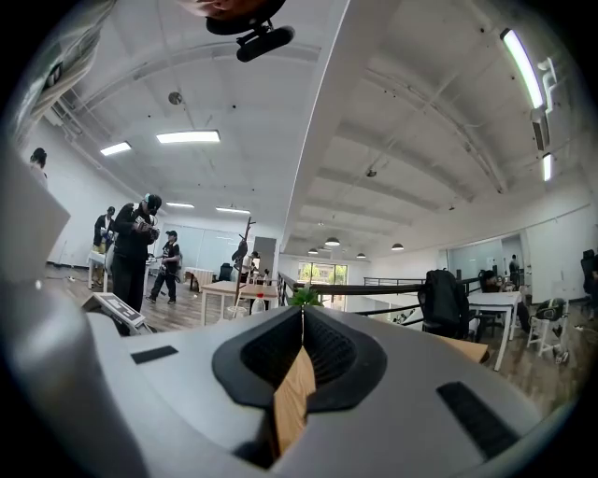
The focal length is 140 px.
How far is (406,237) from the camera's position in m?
5.501

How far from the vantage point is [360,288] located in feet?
3.560

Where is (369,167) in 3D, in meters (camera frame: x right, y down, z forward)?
(1.165, -1.214, 2.169)

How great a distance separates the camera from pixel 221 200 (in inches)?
206.19

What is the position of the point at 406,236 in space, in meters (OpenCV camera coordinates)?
(4.698, -0.040, 5.509)

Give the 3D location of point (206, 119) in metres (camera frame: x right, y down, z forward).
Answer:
(-1.887, -2.313, 1.971)

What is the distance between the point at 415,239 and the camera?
5.171 m

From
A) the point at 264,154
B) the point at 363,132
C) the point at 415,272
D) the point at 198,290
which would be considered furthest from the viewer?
the point at 415,272

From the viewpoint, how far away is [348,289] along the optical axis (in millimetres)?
1056

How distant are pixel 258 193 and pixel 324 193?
7.531ft

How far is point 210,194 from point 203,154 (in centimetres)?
223.6

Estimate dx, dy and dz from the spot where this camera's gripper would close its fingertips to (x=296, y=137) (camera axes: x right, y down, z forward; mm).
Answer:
(-106, -2097, 2432)

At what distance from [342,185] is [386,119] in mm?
2210

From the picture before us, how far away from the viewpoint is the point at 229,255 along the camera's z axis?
16.629 feet

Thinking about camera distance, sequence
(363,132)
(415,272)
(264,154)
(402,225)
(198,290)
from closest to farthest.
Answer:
(363,132) < (264,154) < (198,290) < (415,272) < (402,225)

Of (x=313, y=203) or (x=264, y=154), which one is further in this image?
(x=313, y=203)

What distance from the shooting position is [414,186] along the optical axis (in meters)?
3.338

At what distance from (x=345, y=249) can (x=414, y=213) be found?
11.297 feet

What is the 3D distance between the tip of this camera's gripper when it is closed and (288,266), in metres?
6.087

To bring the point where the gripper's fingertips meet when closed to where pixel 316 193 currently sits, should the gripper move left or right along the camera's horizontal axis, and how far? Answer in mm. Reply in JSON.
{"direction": "right", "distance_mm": 461}

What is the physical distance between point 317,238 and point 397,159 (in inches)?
190.36

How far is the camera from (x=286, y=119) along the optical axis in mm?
2125

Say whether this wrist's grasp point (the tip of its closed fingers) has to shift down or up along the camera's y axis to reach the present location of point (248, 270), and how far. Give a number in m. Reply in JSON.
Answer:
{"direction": "down", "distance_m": 0.904}

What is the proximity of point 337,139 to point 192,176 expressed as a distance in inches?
178.35

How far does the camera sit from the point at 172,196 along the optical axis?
4.767 metres

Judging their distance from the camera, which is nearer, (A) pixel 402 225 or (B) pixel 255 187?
(B) pixel 255 187

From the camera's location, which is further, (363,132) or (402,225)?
(402,225)
